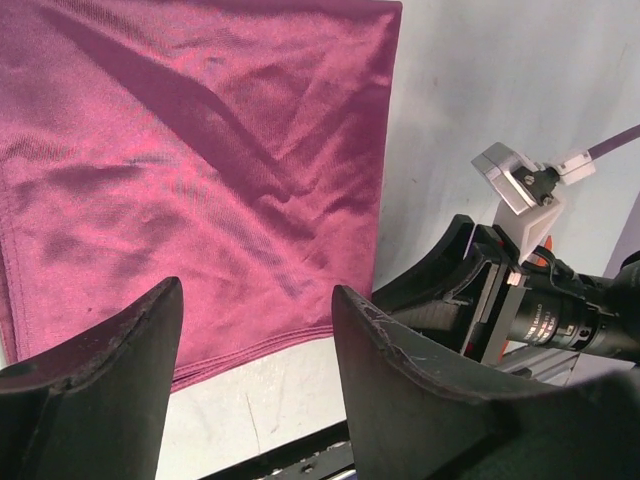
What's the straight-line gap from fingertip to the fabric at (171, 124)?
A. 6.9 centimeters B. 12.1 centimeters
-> B.
